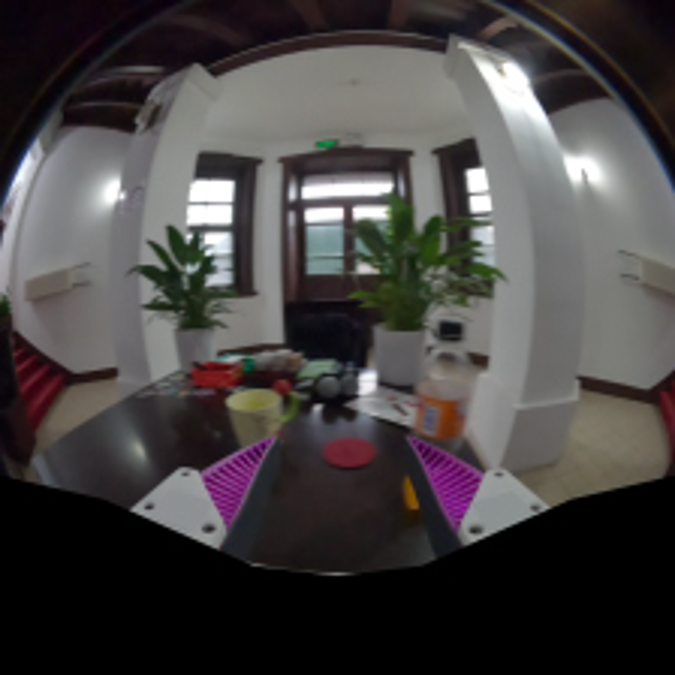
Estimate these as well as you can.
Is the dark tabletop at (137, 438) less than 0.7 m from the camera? yes
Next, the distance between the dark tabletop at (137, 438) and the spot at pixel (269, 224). 3.34 m
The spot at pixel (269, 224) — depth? 3.23 m
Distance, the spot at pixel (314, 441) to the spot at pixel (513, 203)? 1.30 m
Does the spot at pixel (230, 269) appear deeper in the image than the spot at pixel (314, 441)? yes
